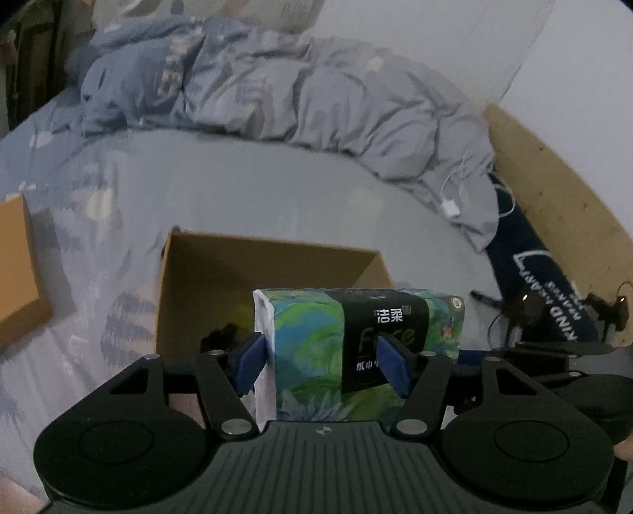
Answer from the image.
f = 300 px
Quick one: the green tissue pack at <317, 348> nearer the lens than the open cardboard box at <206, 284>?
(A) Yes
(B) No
(A) Yes
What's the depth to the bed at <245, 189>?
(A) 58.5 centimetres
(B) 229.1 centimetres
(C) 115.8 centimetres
(A) 58.5 centimetres
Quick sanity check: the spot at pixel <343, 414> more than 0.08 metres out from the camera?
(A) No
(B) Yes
(B) Yes
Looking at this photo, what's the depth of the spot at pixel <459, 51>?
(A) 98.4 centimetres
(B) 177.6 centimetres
(A) 98.4 centimetres
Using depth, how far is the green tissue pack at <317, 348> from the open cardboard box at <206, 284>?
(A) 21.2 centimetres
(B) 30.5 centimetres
(B) 30.5 centimetres
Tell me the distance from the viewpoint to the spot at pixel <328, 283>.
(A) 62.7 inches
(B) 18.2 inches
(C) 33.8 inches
(B) 18.2 inches
